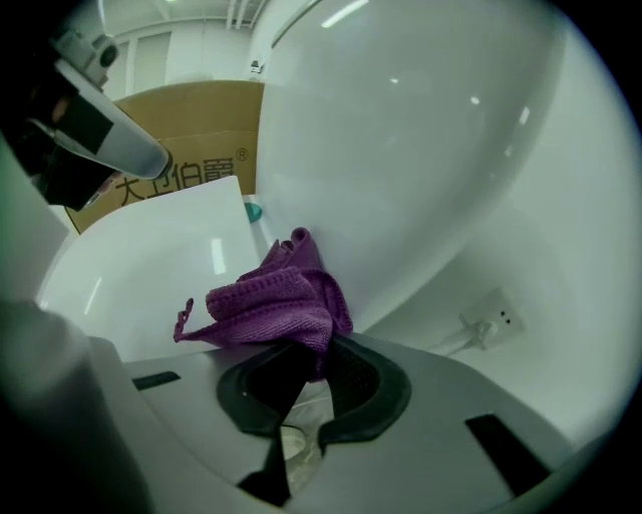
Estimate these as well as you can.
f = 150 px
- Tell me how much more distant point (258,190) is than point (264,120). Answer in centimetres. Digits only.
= 9.2
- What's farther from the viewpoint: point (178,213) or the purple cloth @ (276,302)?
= point (178,213)
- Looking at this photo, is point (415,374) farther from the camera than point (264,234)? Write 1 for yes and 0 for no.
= 0
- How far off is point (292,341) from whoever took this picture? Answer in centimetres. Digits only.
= 8.5
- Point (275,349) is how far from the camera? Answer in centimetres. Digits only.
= 7.4
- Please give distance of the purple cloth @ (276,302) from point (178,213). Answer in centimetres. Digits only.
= 29.4
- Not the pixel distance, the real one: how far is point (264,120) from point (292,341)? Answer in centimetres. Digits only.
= 32.4
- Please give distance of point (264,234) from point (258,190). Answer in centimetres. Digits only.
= 11.3
